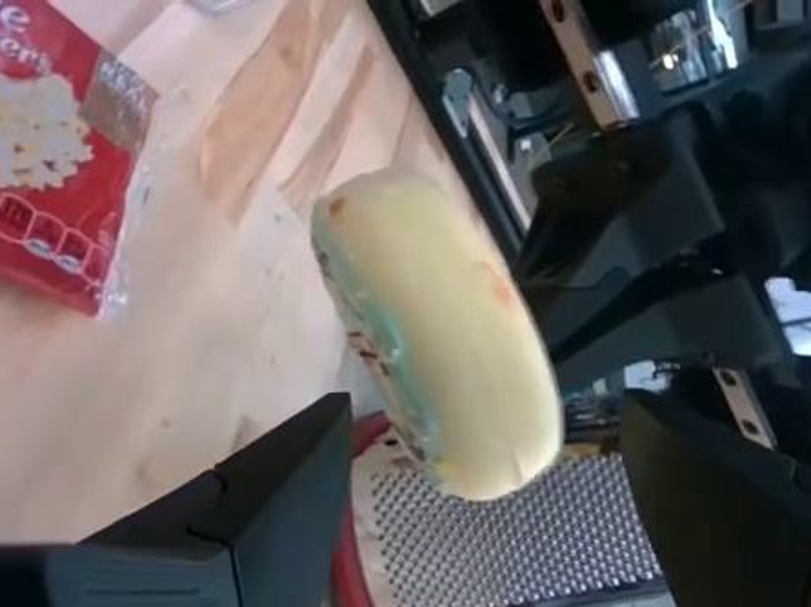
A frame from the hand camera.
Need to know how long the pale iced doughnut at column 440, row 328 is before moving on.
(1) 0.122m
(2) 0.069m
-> (2) 0.069m
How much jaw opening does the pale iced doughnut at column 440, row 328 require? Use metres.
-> 0.031m
